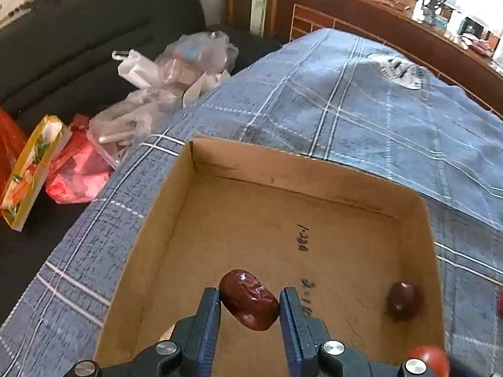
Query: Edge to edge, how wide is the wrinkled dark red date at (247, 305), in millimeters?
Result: It's about 19 millimeters across.
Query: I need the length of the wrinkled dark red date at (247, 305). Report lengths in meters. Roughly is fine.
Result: It measures roughly 0.03 meters.
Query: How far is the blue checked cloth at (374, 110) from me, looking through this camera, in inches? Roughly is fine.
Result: Close to 13 inches.
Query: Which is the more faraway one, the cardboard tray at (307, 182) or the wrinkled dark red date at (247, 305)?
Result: That would be the cardboard tray.
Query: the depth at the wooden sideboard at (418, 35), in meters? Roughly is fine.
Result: Around 0.54 meters.
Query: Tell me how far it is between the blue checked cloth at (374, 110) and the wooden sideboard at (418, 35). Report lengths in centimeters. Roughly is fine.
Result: ~55 centimeters
